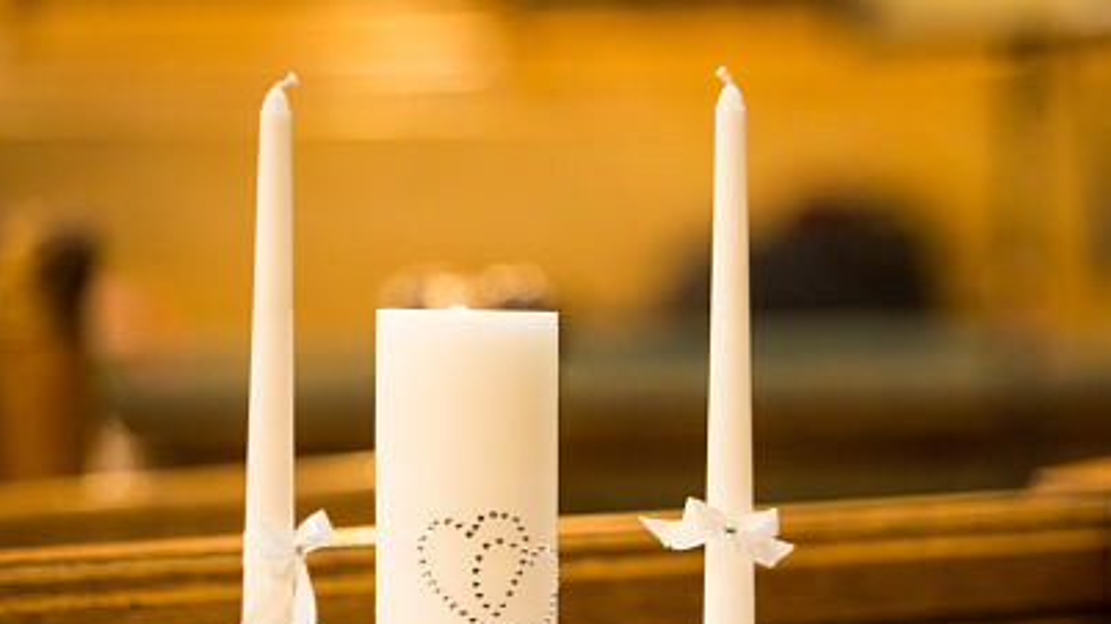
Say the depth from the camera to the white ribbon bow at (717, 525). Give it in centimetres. about 133.1 cm
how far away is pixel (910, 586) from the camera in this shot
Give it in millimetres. about 1893 mm
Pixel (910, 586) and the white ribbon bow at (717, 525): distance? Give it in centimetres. about 58.2 cm
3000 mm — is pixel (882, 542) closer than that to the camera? yes
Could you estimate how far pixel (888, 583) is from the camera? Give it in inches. about 74.2 in
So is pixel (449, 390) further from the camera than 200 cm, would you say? no
